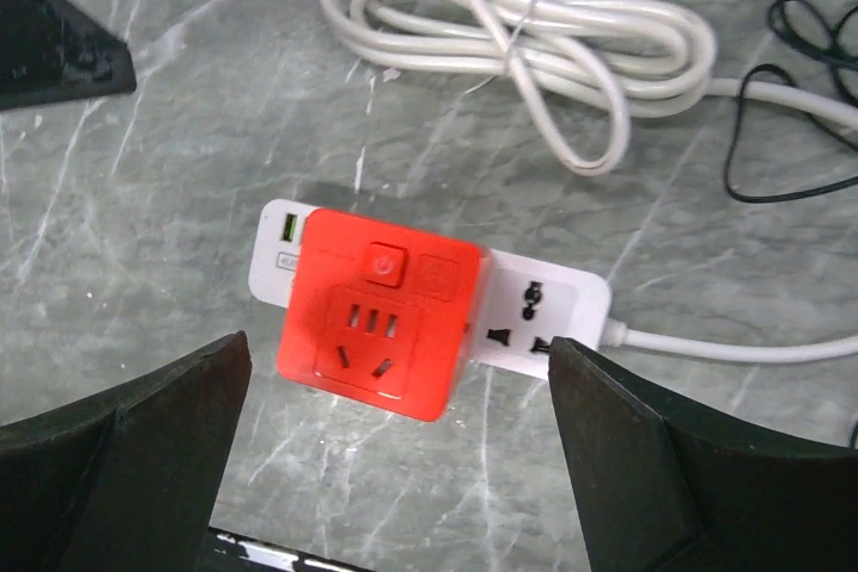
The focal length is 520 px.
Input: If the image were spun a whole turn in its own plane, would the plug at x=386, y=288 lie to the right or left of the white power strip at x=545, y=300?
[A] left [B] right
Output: [A] left
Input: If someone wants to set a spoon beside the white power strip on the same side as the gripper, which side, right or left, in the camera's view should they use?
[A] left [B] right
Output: [A] left
